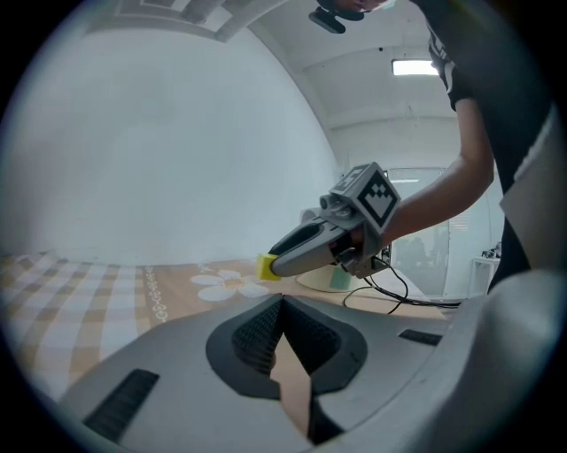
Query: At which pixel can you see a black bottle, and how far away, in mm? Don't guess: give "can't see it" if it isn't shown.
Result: can't see it
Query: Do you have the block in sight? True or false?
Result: True.
